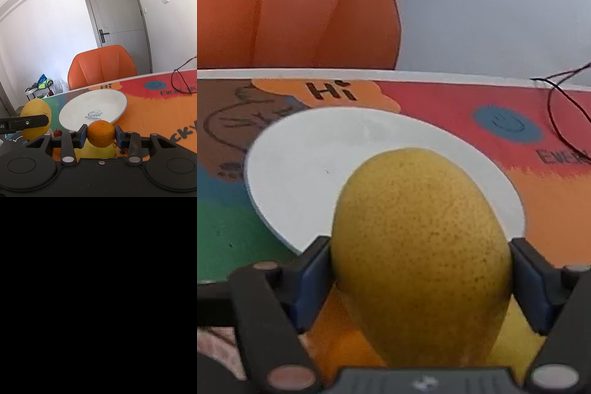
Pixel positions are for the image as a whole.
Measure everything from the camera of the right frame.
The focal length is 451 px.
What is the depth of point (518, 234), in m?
0.305
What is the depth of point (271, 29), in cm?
71.7
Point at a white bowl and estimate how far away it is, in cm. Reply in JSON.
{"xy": [320, 172], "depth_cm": 34.9}
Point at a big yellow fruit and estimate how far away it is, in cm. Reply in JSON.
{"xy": [423, 250], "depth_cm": 11.7}
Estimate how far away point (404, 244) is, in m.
0.117
